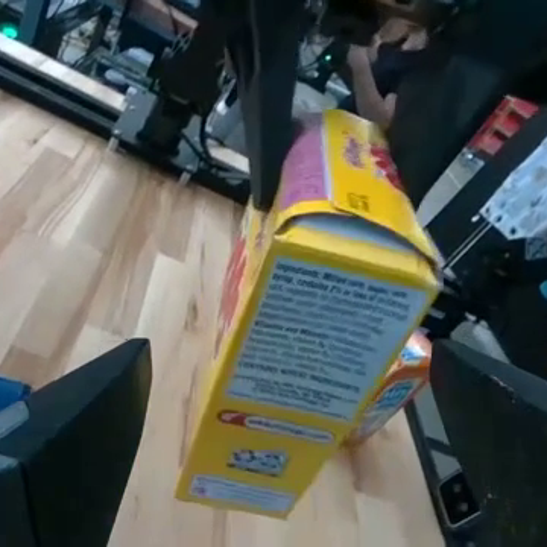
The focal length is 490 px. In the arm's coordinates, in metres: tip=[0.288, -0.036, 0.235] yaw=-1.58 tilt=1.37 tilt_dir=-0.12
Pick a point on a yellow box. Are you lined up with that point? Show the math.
Yellow box: pixel (331, 272)
Going straight down, the gripper lands: below the picture
Error right in the picture ≈ -0.001 m
Error up in the picture ≈ 0.010 m
Picture right, in the arm's axes = (cos(yaw), sin(yaw)) = (cos(-1.58), sin(-1.58)) = (-0.009, -1.000)
Picture up, in the arm's axes = (-sin(yaw), cos(yaw)) = (1.000, -0.009)
Move = error right · picture right + error up · picture up = -0.001 · (-0.009, -1.000) + 0.010 · (1.000, -0.009) = (0.010, 0.001) m
Target = tip + move = (0.288, -0.036) + (0.010, 0.001) = (0.298, -0.035) m
Length of the move = √(0.010² + 0.001²) = 0.010 m
Lined up (within 0.02 m)? 0.010 < 0.02, so yes
